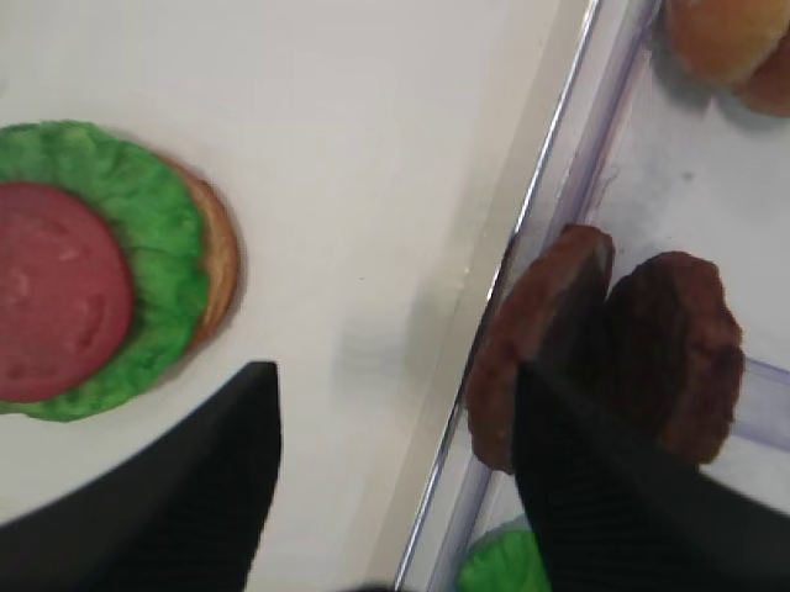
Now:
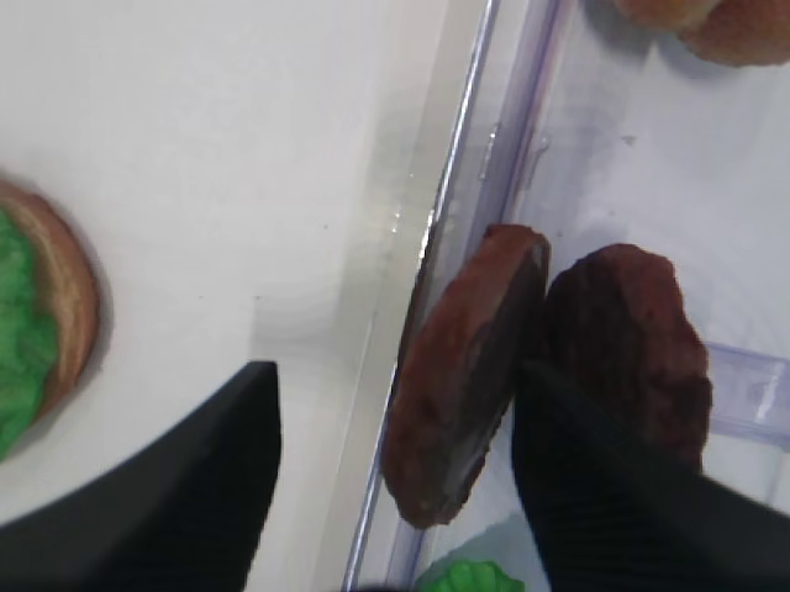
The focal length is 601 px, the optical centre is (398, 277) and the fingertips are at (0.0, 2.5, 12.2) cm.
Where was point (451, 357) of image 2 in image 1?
[533, 313]
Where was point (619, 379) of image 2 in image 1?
[667, 352]
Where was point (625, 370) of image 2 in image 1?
[673, 344]
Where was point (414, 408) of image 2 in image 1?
[500, 352]
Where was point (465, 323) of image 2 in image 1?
[545, 289]
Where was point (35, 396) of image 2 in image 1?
[185, 335]
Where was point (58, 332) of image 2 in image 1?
[210, 286]
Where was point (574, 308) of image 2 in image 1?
[631, 303]
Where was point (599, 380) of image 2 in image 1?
[650, 357]
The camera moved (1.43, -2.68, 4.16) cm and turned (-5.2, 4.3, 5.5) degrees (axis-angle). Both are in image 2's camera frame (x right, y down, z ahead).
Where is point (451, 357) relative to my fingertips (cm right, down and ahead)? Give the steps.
Match in image 1: (533, 313)
Lens distortion: small
Corrected for the turn = (533, 313) rotated by (5.2, -4.3, -5.5) degrees = (486, 248)
Parallax in y = 248 - 357 = -109 px
Pixels from centre = 248 - 277 = -29 px
Depth = (focal length · move down - pixels from centre · move ahead) / parallax = (601 · (-2.68) - (-29) · 4.16) / (-109) = (-1610.68 - (-120.64)) / (-109) = -1490.04 / (-109) = 13.7 cm
Right of the camera = (x - centre x) · depth / focal length = (451 - 398) · 13.7 / 601 = 1.2 cm
Down from the camera = (y - centre y) · depth / focal length = (357 - 277) · 13.7 / 601 = 1.8 cm
Offset = (right, down, depth) - fingertips = (1.2, 1.8, 13.7) - (0.0, 2.5, 12.2) = (1.2, -0.7, 1.5) cm
If I closed now, would that point be between the fingertips? no
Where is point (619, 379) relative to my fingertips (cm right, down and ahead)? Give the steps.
Match in image 1: (667, 352)
Lens distortion: small
Corrected for the turn = (667, 352) rotated by (5.2, -4.3, -5.5) degrees = (616, 273)
Parallax in y = 273 - 379 = -106 px
Pixels from centre = 273 - 277 = -4 px
Depth = (focal length · move down - pixels from centre · move ahead) / parallax = (601 · (-2.68) - (-4) · 4.16) / (-106) = (-1610.68 - (-16.64)) / (-106) = -1594.04 / (-106) = 15.0 cm
Right of the camera = (x - centre x) · depth / focal length = (619 - 398) · 15.0 / 601 = 5.5 cm
Down from the camera = (y - centre y) · depth / focal length = (379 - 277) · 15.0 / 601 = 2.5 cm
Offset = (right, down, depth) - fingertips = (5.5, 2.5, 15.0) - (0.0, 2.5, 12.2) = (5.5, 0.0, 2.8) cm
If I closed now, would that point be between the fingertips? no
